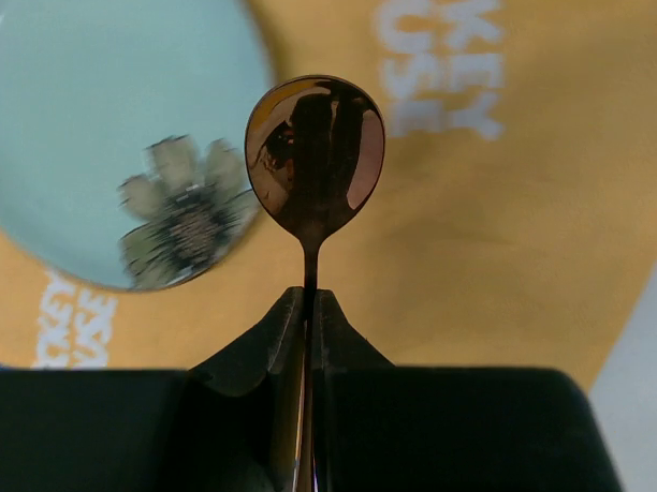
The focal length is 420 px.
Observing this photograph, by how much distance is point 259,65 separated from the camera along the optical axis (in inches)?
7.75

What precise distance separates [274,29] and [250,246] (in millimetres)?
113

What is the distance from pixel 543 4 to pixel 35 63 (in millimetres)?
255

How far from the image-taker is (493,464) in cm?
3.0

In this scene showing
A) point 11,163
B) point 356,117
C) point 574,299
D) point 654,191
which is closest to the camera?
point 356,117

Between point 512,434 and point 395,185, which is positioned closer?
point 512,434

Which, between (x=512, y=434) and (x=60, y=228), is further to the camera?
(x=60, y=228)

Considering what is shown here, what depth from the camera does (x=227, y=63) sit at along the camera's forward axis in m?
0.204

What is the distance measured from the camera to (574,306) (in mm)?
218

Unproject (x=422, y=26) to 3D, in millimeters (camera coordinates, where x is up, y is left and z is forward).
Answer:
(101, -43, 191)

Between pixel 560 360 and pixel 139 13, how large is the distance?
0.286m

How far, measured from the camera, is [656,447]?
23.5 centimetres

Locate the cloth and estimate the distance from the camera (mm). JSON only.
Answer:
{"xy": [524, 210], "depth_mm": 208}

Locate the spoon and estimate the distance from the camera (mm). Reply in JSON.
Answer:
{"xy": [316, 146], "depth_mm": 113}

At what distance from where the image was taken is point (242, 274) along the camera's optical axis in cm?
24.6

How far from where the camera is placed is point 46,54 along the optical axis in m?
0.221

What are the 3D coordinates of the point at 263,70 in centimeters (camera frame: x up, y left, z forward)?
(8.3, 3.1, 19.7)

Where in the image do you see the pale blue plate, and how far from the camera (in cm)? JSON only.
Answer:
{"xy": [84, 114], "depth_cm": 22.9}

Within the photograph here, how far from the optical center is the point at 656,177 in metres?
0.194

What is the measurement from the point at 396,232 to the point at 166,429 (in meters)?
0.198
